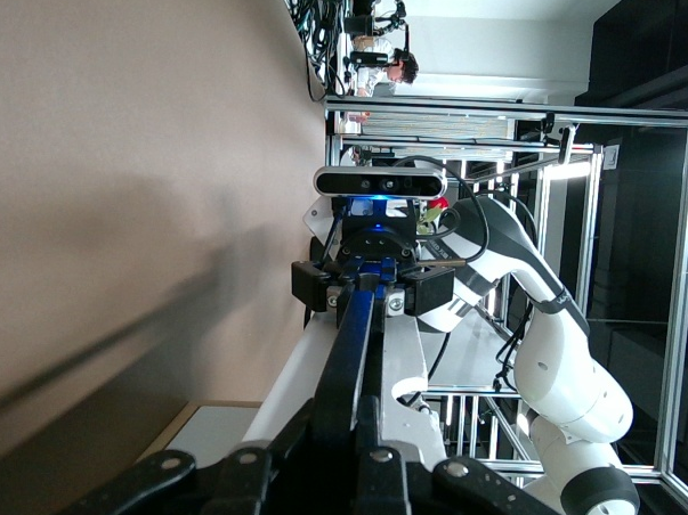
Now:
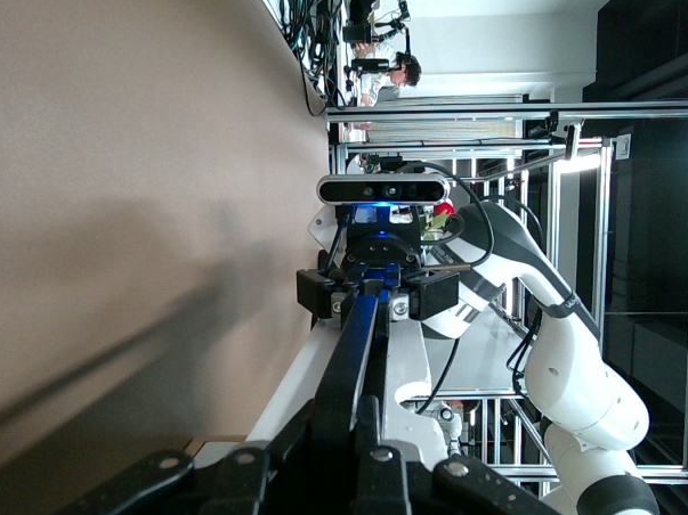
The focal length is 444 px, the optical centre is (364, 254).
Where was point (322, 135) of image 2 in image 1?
[320, 122]
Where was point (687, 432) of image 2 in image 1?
[659, 434]
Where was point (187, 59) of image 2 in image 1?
[199, 24]
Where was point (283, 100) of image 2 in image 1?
[285, 82]
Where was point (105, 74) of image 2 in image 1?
[122, 25]
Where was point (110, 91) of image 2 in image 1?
[125, 43]
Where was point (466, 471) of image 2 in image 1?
on the gripper
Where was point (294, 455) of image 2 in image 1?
on the gripper
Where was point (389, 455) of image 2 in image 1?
on the gripper
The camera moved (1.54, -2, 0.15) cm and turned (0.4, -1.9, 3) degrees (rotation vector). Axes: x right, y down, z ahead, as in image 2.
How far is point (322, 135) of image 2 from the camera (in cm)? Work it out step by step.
Same point in image 1: (320, 122)
Lens distortion: small
With the camera's turn undone = (320, 122) rotated by (-0.4, 1.9, -3) degrees = (328, 128)
Shift in y = 128 - 135 = -7 px, too small to triangulate
Depth by eye: about 137.7 cm
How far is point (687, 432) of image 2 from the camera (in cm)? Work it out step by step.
Same point in image 1: (659, 434)
Lens distortion: small
With the camera's turn undone = (659, 434) rotated by (-0.4, 1.9, -3) degrees = (691, 425)
Shift in y = 425 - 432 = -7 px, too small to triangulate
Depth by eye: about 141.9 cm
